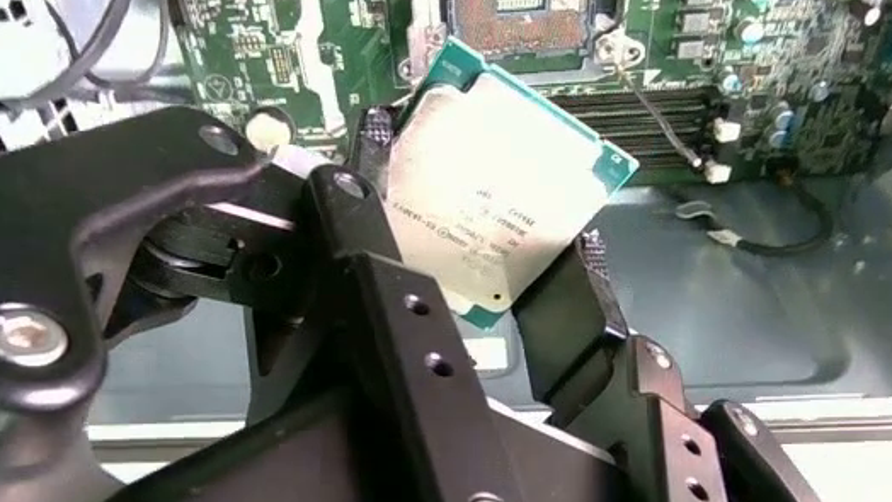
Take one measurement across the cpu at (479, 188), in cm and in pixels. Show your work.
Real span ≈ 4.6 cm
Opposite edges: (396, 128), (564, 250)
Span in pixels = √((564 − 396)² + (250 − 128)²) = 208 px
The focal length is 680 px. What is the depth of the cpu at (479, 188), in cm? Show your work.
Depth = focal length × real span ÷ span in pixels = 680 × 4.6 ÷ 208 = 15.0 cm
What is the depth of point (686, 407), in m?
0.119
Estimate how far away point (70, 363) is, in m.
0.062
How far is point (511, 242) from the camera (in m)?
0.152
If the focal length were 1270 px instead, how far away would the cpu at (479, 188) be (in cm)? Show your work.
Depth = focal length × real span ÷ span in pixels = 1270 × 4.6 ÷ 208 = 28.1 cm
